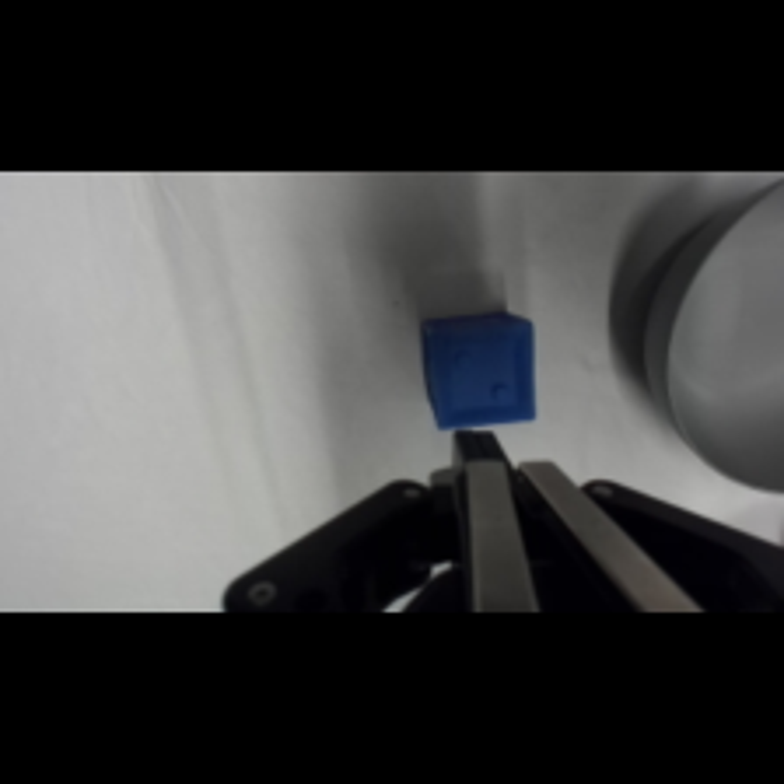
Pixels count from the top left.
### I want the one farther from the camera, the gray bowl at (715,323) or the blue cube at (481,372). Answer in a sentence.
For the gray bowl at (715,323) versus the blue cube at (481,372), the deeper object is the gray bowl.

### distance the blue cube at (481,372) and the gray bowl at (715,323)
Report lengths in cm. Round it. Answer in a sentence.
The blue cube at (481,372) and the gray bowl at (715,323) sit about 17 cm from each other.

